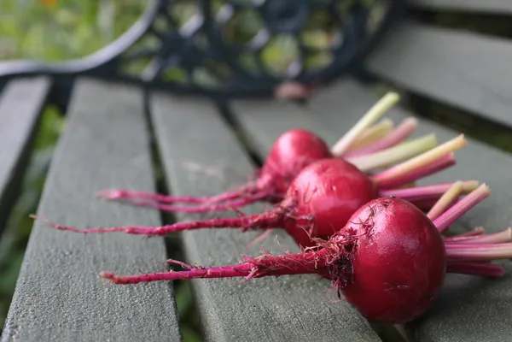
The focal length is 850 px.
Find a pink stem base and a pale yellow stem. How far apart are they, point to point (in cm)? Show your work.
Pink stem base: pixel (421, 191), depth ≈ 42.8 cm
Pale yellow stem: pixel (421, 159), depth ≈ 44.1 cm
Difference across the image ≈ 1.7 cm
Depth difference = 44.1 - 42.8 = 1.3 cm
Total distance = sqrt(difference across the image^2 + depth difference^2) = sqrt(1.7^2 + 1.3^2) = 2.1 cm
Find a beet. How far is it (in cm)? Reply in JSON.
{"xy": [303, 200], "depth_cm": 41.3}
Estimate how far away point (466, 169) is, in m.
0.519
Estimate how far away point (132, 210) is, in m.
0.471
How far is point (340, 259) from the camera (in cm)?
36.7
